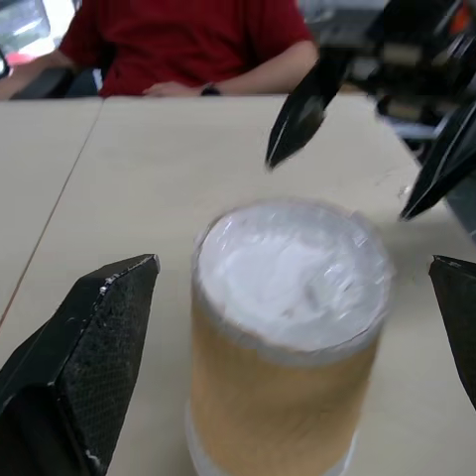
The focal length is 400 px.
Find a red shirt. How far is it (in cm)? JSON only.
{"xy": [187, 42], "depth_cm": 81.9}
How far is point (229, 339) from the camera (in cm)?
10.3
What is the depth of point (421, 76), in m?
0.191
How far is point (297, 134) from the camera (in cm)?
20.1
